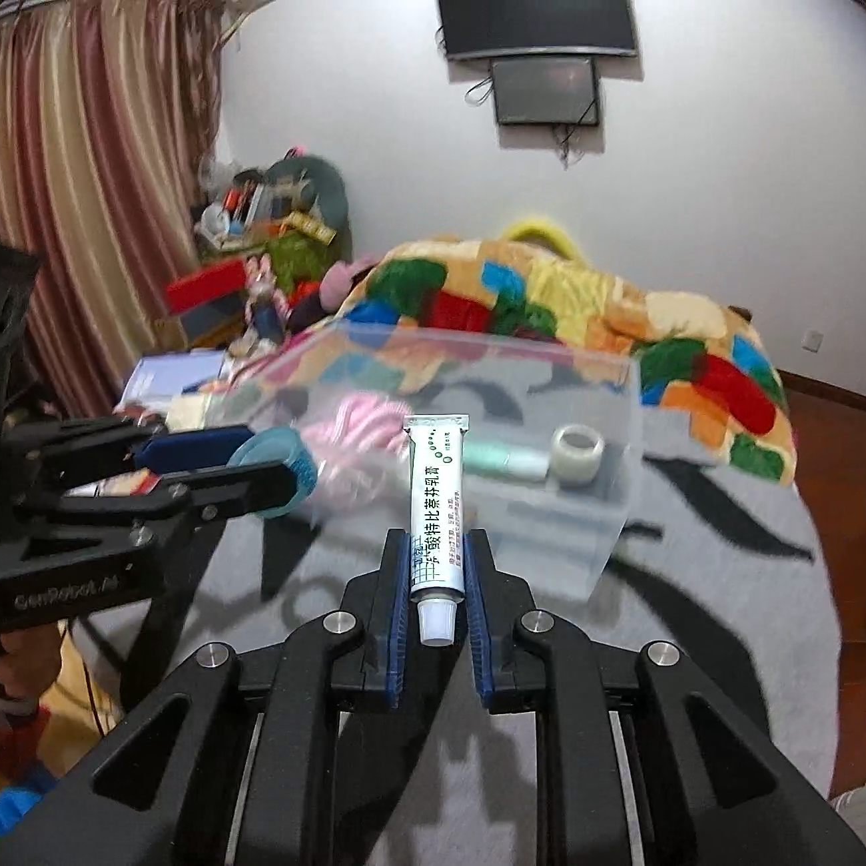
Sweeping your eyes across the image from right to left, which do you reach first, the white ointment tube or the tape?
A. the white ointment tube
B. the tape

A

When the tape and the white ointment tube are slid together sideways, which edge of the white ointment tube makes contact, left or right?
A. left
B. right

A

